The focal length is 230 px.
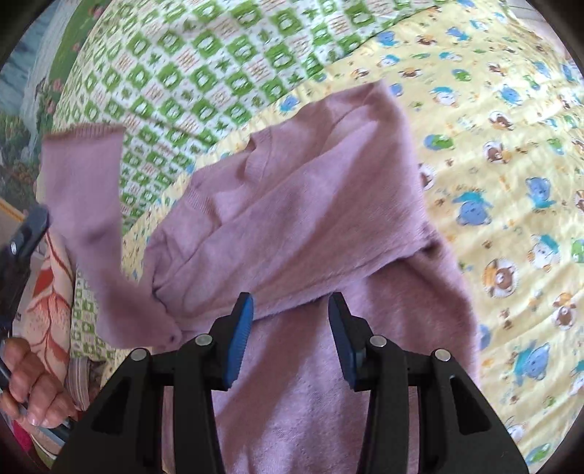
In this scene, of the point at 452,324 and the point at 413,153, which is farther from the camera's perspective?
the point at 413,153

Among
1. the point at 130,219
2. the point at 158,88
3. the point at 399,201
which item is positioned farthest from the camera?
the point at 130,219

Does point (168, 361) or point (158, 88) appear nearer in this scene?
point (168, 361)

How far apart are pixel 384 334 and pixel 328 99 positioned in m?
0.275

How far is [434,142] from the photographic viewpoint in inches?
7.26

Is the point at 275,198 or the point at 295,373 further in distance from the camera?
the point at 275,198

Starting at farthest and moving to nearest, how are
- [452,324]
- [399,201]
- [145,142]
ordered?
[145,142], [399,201], [452,324]

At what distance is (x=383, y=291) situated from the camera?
0.169 m

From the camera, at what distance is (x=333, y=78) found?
28.1 centimetres

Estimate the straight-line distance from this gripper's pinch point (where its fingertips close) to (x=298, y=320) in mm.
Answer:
88

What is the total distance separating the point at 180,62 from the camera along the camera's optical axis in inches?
9.71

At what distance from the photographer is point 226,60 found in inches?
10.41

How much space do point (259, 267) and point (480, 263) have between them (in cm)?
23.0

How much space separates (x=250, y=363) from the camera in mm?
216

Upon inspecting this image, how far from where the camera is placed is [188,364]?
63 mm

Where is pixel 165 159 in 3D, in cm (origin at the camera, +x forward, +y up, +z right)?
(40.9, 17.6, -26.7)

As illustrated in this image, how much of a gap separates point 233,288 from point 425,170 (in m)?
0.258

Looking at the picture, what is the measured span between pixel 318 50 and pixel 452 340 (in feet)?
1.382

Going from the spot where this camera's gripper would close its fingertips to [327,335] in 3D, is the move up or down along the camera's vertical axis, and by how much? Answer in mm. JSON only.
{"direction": "down", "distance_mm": 47}

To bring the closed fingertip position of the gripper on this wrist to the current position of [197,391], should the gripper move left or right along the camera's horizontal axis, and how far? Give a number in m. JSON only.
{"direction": "left", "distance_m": 0.029}

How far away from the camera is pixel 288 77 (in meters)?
0.305

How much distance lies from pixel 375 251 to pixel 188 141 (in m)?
0.404

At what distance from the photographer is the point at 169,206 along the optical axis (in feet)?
1.460

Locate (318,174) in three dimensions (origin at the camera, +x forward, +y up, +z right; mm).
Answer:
(233, 72, 31)

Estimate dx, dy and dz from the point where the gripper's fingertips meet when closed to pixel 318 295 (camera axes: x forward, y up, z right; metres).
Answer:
(0.070, -0.013, 0.026)

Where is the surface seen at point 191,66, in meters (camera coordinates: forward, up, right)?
(0.258, 0.286, -0.161)

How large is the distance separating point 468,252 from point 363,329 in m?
0.140
